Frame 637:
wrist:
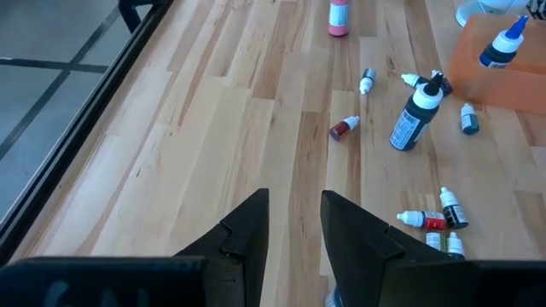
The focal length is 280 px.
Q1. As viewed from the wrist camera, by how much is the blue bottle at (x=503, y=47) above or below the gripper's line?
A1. Up: 2.6 inches

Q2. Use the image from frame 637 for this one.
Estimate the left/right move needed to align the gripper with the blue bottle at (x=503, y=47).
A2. Right: 10.7 inches

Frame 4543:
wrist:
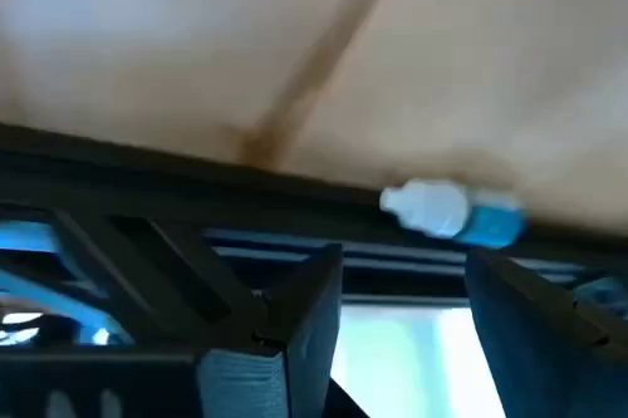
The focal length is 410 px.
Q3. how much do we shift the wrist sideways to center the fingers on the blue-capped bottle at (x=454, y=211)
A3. Right: 0.7 inches

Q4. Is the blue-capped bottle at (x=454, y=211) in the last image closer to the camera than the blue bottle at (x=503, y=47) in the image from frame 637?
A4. Yes

